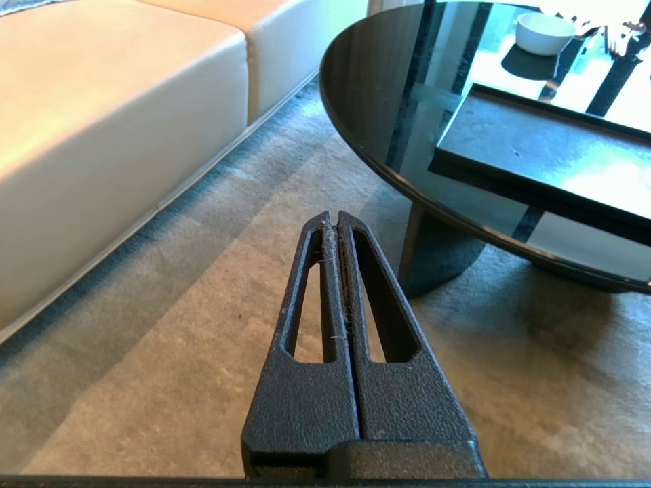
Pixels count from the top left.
**Can you tell me whether the rug at pixel (168, 352) or the point at (650, 37) is closer to the camera?**
the rug at pixel (168, 352)

**Between the point at (10, 263) and the point at (275, 215), which is further from where the shot was taken?**
the point at (275, 215)

**The point at (584, 385) is how far from the camera? (in m)**
0.920 m

**Out of the point at (61, 205) and the point at (181, 65), which is closer in?**
the point at (61, 205)

**Check whether the distance from the camera to the point at (565, 316) exceeds 2 m. Return a boolean.**
false

**Give an estimate of the distance between the rug at pixel (168, 352) and the point at (584, 385). (in m)**
0.846 m

